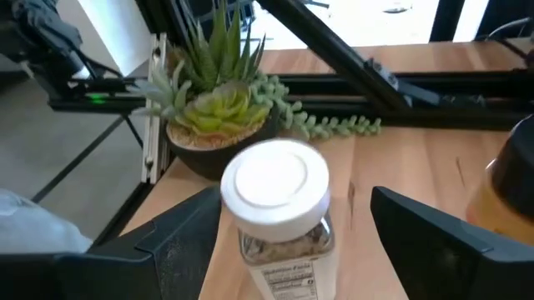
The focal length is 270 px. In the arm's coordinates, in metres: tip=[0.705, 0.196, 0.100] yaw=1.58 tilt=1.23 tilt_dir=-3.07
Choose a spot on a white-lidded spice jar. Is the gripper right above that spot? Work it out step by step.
White-lidded spice jar: pixel (278, 207)
Where the gripper would land: (297, 197)
Offset right in the picture ≈ -0.008 m
Offset up in the picture ≈ -0.008 m
Picture right, in the arm's axes = (cos(yaw), sin(yaw)) = (cos(1.58), sin(1.58)) = (-0.009, 1.000)
Picture up, in the arm's axes = (-sin(yaw), cos(yaw)) = (-1.000, -0.009)
Move = offset right * picture right + offset up * picture up = -0.008 * (-0.009, 1.000) + (-0.008) * (-1.000, -0.009) = (0.008, -0.008) m
New position = tip + move = (0.705, 0.196) + (0.008, -0.008) = (0.713, 0.188) m
Length of the move = sqrt(0.008^2 + (-0.008)^2) = 0.011 m
Lined up (within 0.02 m)? 0.011 < 0.02, so yes
